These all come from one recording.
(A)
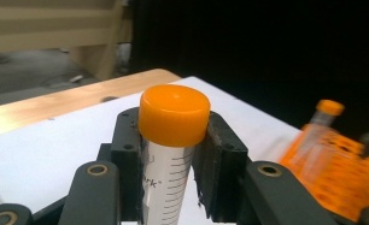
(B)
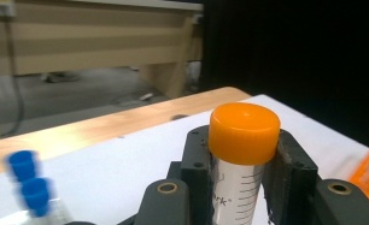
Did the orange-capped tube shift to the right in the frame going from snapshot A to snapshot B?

Yes.

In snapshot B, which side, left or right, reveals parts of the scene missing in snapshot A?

Left.

